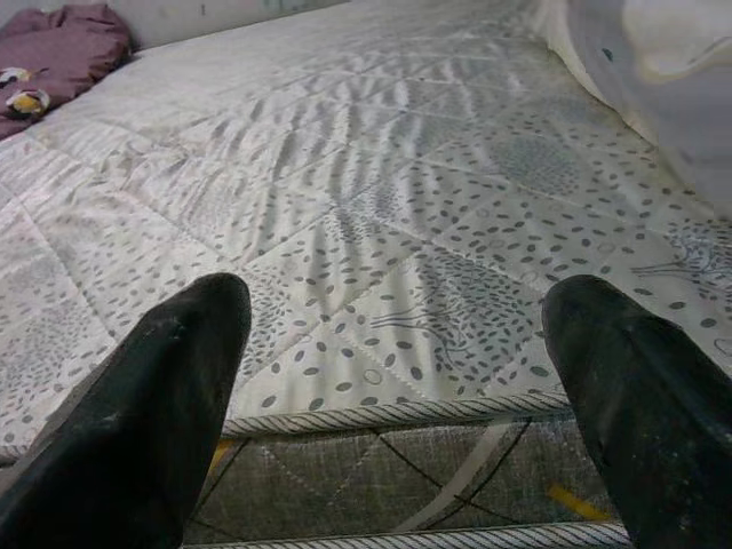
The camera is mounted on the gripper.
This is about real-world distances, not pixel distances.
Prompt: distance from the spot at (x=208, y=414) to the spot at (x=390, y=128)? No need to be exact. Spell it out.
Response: Forty-eight centimetres.

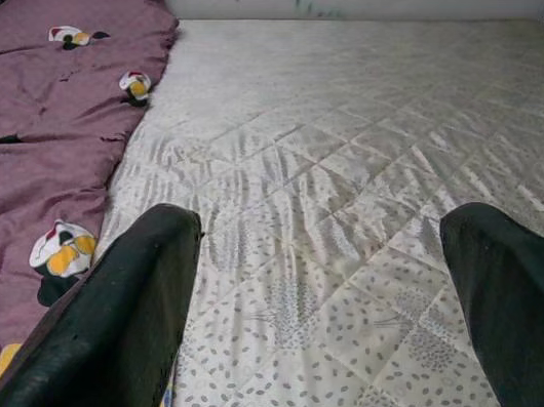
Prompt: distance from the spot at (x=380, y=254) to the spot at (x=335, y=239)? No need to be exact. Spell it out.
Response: Seven centimetres.

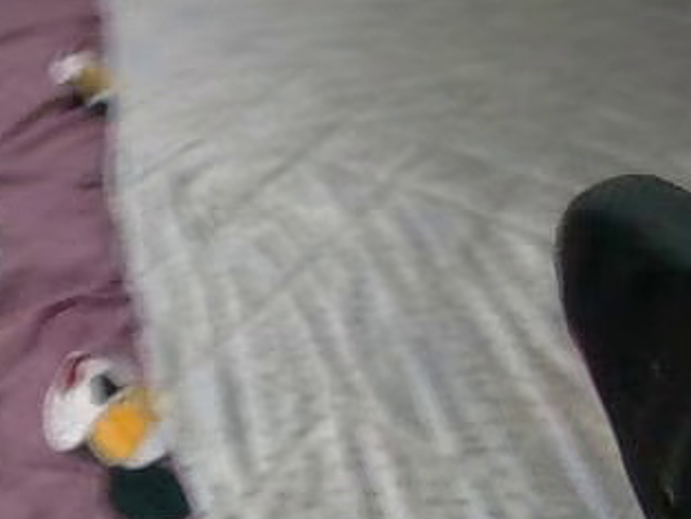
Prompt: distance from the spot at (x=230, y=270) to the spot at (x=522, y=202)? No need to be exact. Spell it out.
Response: Twenty-nine centimetres.

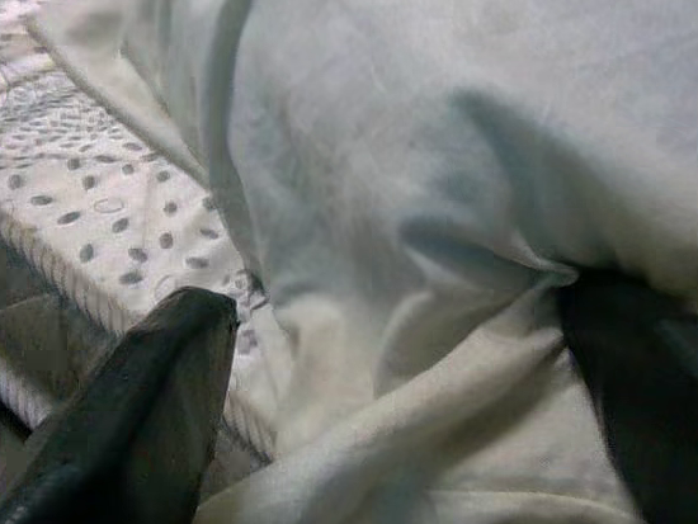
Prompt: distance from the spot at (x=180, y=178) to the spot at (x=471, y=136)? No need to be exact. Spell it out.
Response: Nineteen centimetres.

